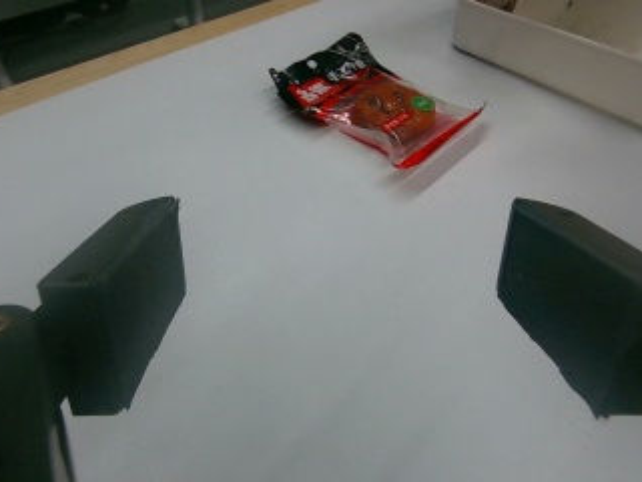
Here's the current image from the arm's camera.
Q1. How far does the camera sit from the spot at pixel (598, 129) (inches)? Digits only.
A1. 13.9

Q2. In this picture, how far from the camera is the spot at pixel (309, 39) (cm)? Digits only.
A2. 43.7

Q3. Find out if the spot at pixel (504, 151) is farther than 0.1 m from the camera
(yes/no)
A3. yes

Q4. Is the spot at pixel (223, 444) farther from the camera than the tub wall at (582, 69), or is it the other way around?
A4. tub wall at (582, 69)

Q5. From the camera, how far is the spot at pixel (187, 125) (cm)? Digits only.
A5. 33.5

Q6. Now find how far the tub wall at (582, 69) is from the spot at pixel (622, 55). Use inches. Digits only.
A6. 1.2

